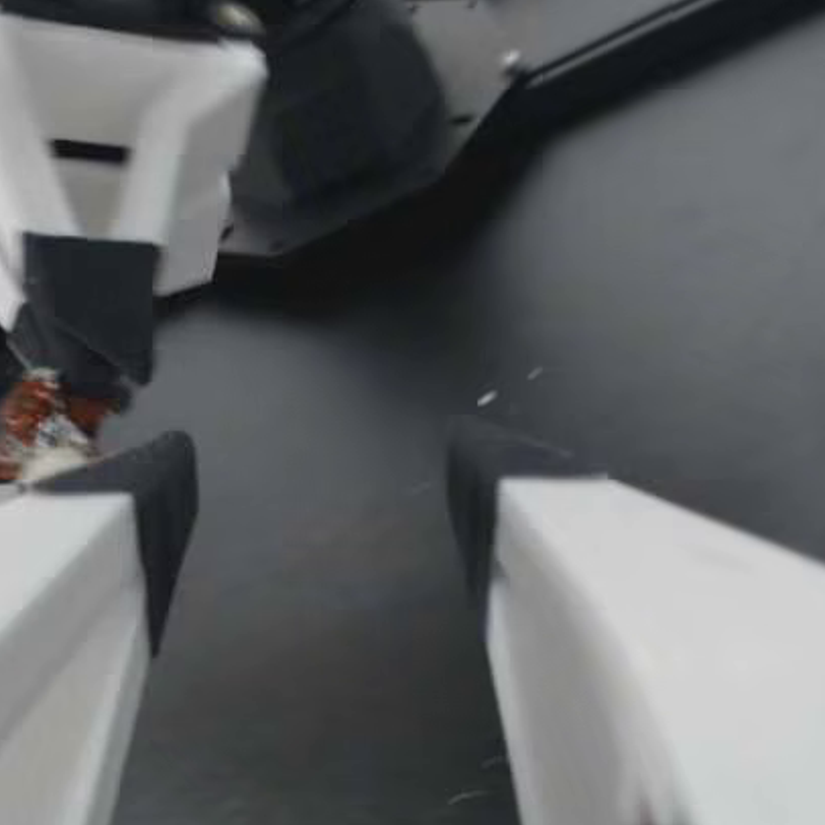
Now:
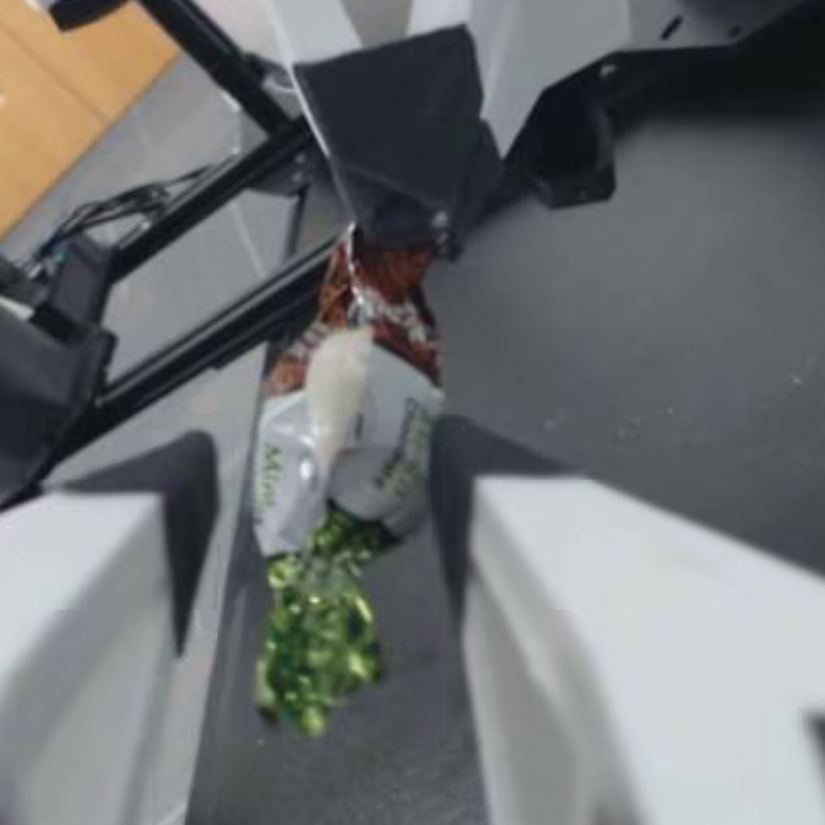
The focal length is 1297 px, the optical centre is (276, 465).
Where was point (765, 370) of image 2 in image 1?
[309, 510]
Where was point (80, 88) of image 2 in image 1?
out of view
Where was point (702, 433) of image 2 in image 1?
[258, 559]
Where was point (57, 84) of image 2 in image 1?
out of view
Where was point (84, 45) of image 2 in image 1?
out of view
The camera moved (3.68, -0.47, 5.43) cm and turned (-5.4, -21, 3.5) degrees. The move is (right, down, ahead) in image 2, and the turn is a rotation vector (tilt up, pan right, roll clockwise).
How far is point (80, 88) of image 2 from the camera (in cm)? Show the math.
In image 1: out of view, so can't triangulate
Estimated depth ≈ 366.9 cm
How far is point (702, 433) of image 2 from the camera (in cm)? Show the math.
In image 1: (258, 559)
Lens distortion: small
Without the rotation = (258, 559) rotated by (5.4, 21, -3.5) degrees = (755, 423)
Disparity in x = 755 − 702 = 53 px
Pixels from centre = 755 − 276 = 479 px
Depth = (focal length × move right − pixels from centre × move ahead) / disparity = (1297 × 3.68 − 479 × 5.43) / 53 = (4772.96 − 2600.97) / 53 = 2171.99 / 53 = 41.0 cm
